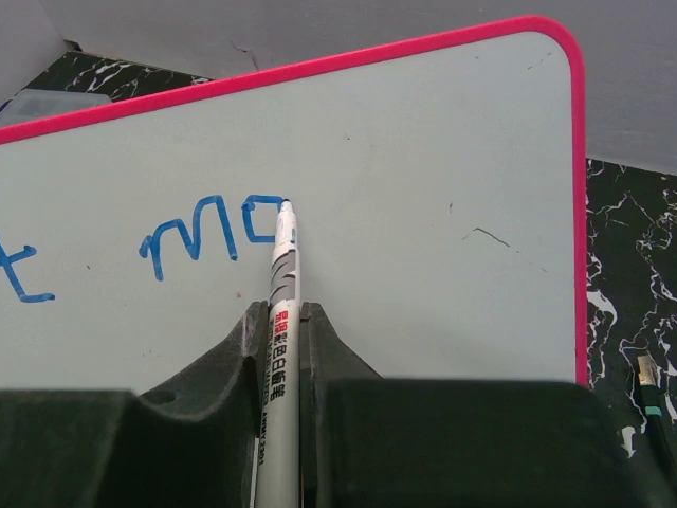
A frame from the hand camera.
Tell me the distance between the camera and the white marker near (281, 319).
Somewhere near 13.4 cm.
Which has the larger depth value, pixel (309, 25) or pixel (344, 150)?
Pixel (309, 25) is deeper.
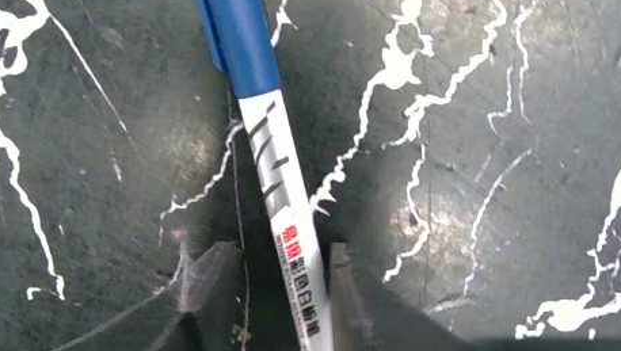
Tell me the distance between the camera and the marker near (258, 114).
Somewhere near 13.3 cm.
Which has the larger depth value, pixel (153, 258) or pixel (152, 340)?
Pixel (153, 258) is deeper.
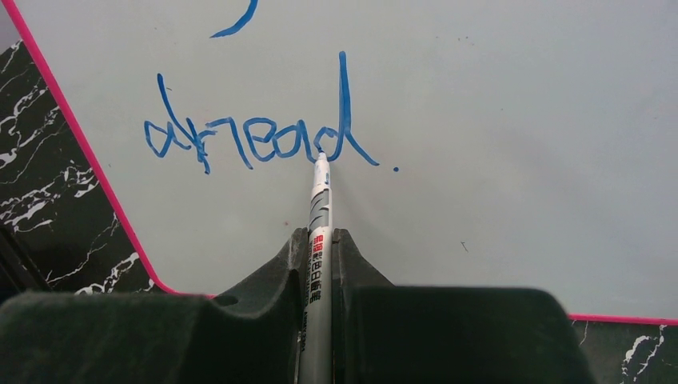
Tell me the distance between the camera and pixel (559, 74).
Somewhere near 15.9 cm.
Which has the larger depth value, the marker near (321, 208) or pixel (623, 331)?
Pixel (623, 331) is deeper.
